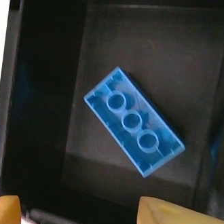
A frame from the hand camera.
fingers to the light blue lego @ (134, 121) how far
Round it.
About 9 cm.
